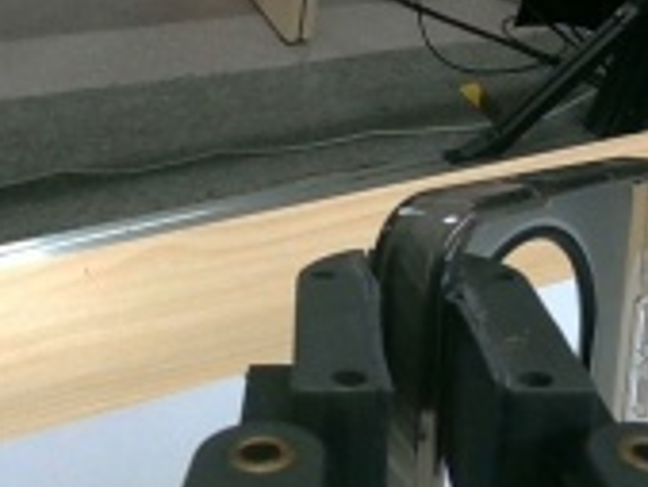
Point (x=312, y=385) is how far from the camera? Round it. It's roughly 8 centimetres from the lens.
Tell me how far into the scene point (x=523, y=427) sits, measured from the camera. Round it. It's about 8 centimetres away.
Give the depth of point (x=596, y=97) relative to the camera. Round it. 163 centimetres from the camera.
How much greater is the camera distance to point (x=603, y=266) than to point (x=508, y=308)? Round it. Just about 4 centimetres.
Camera-to-point (x=82, y=366) range? Round it. Roughly 32 centimetres.
How distant is point (x=603, y=266) from point (x=508, y=308)? Round it. roughly 5 centimetres
